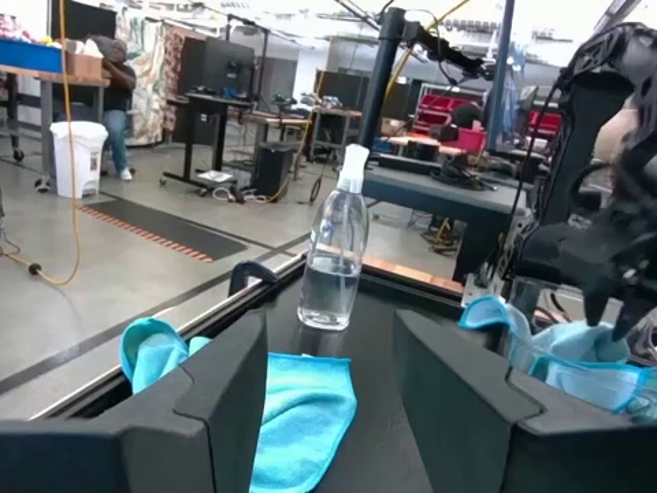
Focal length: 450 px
- How big a vertical shift, in the tool frame, aims the gripper at the blue towel at pixel column 310, row 406?
(A) down 0.245 m
(B) up 0.245 m
- A
- After going 0.6 m forward, am I still short of the blue towel at pixel column 310, row 406?
(A) No
(B) Yes
- A
